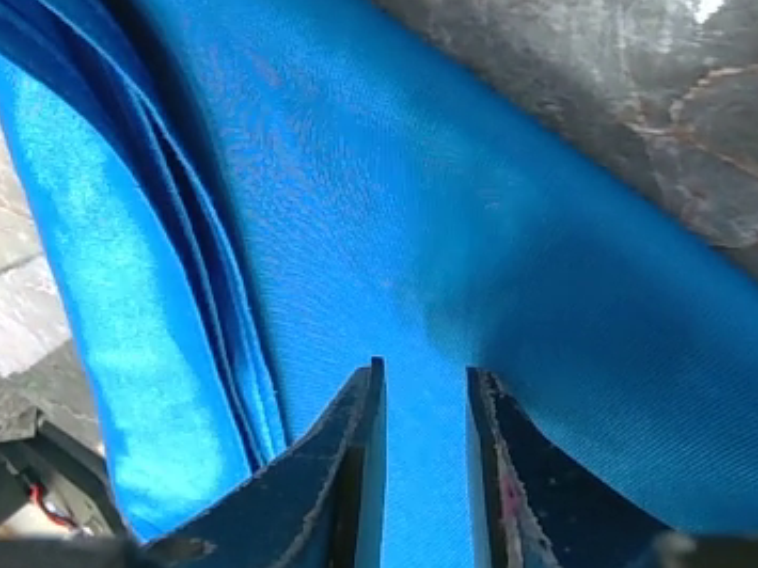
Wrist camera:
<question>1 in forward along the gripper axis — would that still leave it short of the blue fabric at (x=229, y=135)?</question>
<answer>yes</answer>
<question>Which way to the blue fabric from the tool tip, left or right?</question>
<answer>The answer is left.</answer>
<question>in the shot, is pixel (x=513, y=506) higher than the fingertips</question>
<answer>No.</answer>
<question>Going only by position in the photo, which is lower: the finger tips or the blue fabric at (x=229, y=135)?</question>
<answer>In the photo, the finger tips appear lower than the blue fabric at (x=229, y=135).</answer>
